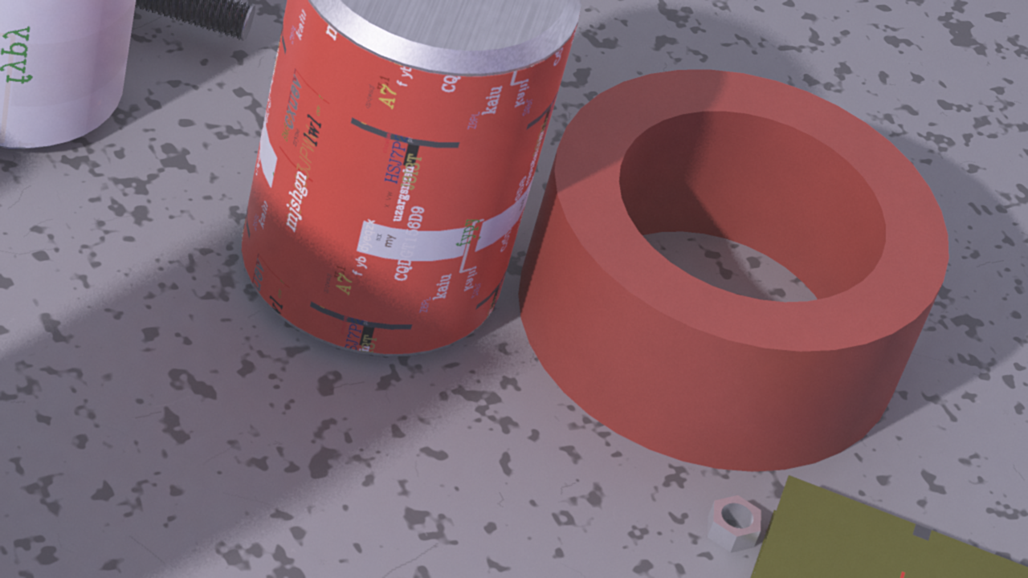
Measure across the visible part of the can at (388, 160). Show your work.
Real span: about 7.3 cm
Edge pixels: (261, 136), (529, 188)
Span in pixels = sqrt((529 - 261)^2 + (188 - 136)^2) = 273 px
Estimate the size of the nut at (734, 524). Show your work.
Real span: about 1.5 cm
Edge pixels: (734, 496), (734, 551)
Span in pixels = 551 - 496 = 55 px
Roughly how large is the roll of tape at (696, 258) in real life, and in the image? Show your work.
Real span: about 10.8 cm
Edge pixels: (541, 204), (918, 337)
Span in pixels = sqrt((918 - 541)^2 + (337 - 204)^2) = 400 px
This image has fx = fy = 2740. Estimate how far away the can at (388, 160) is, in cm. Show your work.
Depth = focal length * real span / span in pixels = 2740 * 7.3 / 273 = 73.3 cm
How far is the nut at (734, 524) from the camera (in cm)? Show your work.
Depth = focal length * real span / span in pixels = 2740 * 1.5 / 55 = 74.7 cm
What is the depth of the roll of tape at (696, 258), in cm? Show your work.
Depth = focal length * real span / span in pixels = 2740 * 10.8 / 400 = 74.0 cm
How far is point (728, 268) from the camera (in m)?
0.805
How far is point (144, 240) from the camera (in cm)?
76.2
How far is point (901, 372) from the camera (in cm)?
76.4
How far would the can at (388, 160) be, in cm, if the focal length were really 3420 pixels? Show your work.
Depth = focal length * real span / span in pixels = 3420 * 7.3 / 273 = 91.5 cm
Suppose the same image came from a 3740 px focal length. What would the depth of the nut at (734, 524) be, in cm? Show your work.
Depth = focal length * real span / span in pixels = 3740 * 1.5 / 55 = 102.0 cm
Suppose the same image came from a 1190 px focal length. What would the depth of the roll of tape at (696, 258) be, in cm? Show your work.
Depth = focal length * real span / span in pixels = 1190 * 10.8 / 400 = 32.1 cm
